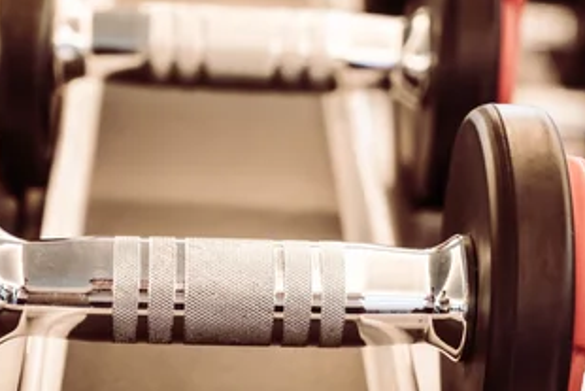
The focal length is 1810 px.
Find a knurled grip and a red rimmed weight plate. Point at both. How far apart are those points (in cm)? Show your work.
Knurled grip: at (229, 291), depth ≈ 61.9 cm
Red rimmed weight plate: at (512, 297), depth ≈ 58.8 cm
Difference in the image plane ≈ 9.3 cm
Depth difference = 61.9 − 58.8 = 3.1 cm
Total distance = √(difference in the image plane² + depth difference²) = √(9.3² + 3.1²) = 9.8 cm
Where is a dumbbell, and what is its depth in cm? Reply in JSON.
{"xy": [229, 289], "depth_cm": 61.9}
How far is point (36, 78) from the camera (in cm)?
75.9
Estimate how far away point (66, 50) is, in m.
0.791
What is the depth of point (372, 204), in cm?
82.5
